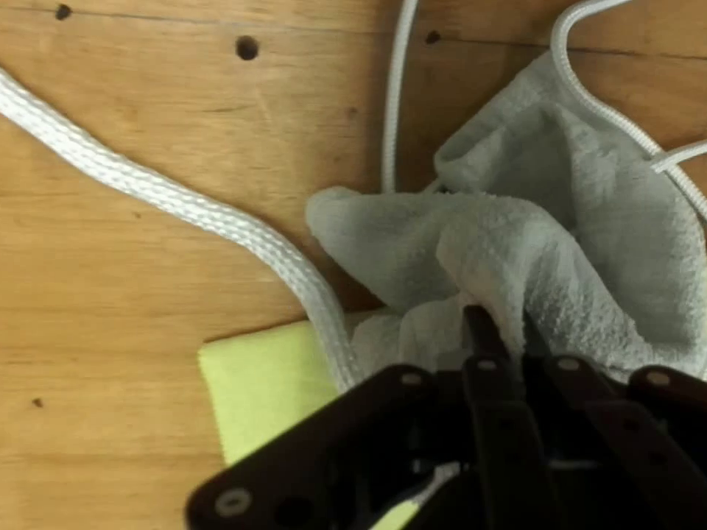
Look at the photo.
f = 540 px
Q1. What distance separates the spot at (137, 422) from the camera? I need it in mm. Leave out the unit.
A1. 254

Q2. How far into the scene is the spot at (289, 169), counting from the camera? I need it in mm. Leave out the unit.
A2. 237

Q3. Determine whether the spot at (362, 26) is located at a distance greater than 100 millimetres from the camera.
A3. yes

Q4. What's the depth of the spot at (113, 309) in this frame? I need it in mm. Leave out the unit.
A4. 245

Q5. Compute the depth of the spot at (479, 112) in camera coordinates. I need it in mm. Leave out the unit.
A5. 231

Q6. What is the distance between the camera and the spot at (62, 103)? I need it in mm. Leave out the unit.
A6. 229

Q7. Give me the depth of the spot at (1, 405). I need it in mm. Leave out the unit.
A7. 250

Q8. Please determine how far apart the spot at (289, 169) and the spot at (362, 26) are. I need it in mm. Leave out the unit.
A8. 68

